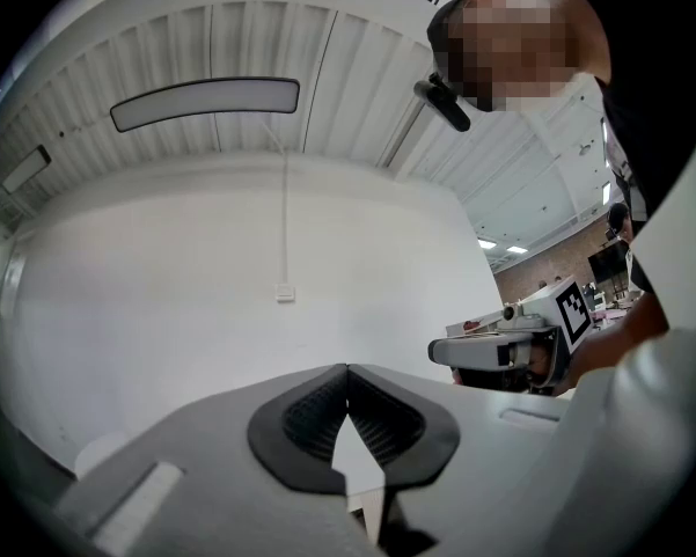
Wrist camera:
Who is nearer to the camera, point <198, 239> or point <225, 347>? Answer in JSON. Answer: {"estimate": "point <225, 347>"}
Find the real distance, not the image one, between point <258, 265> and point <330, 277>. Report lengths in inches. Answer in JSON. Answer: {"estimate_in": 16.5}
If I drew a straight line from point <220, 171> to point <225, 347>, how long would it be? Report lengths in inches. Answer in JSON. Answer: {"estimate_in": 51.0}
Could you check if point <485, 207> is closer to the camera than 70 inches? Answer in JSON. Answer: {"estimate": false}
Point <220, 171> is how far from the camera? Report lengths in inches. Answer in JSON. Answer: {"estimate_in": 41.8}
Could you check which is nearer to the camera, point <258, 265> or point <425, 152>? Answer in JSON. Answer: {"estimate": "point <258, 265>"}
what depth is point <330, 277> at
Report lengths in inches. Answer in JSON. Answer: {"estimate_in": 40.4}
